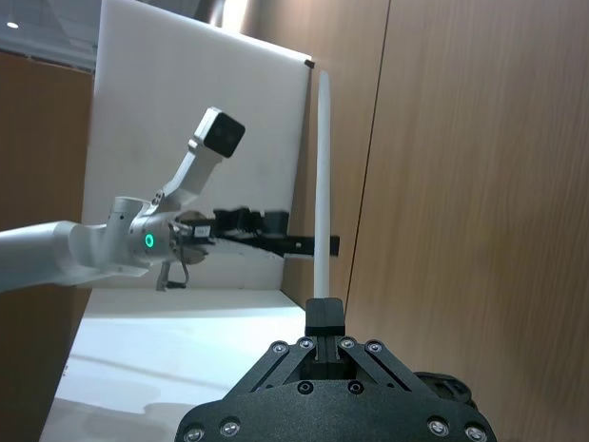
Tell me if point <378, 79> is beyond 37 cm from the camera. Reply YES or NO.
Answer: YES
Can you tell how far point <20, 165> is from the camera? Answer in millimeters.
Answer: 828 mm
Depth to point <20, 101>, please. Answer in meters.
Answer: 0.81 m
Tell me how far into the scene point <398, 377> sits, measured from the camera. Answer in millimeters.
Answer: 133 mm
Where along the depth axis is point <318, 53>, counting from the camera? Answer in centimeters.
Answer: 104 cm
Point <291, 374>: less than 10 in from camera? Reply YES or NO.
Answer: YES
